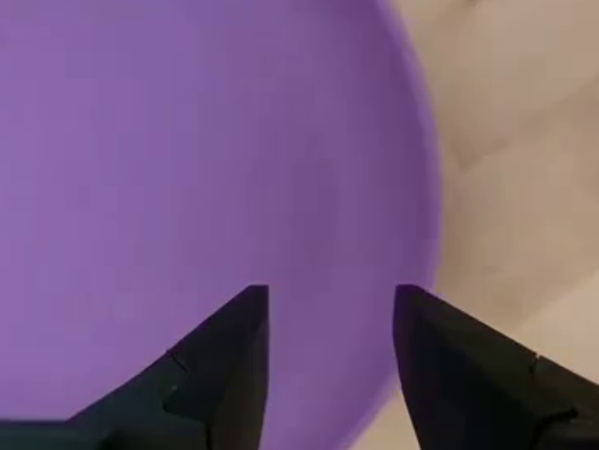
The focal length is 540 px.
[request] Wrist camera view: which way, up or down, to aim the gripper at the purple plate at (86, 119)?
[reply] up
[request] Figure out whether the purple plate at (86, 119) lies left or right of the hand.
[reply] left
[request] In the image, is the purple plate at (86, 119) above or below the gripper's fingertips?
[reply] above
